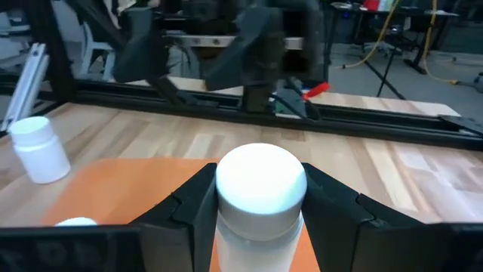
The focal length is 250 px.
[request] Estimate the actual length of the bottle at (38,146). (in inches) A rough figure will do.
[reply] 3 inches
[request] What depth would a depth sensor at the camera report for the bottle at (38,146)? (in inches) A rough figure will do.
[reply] 10 inches
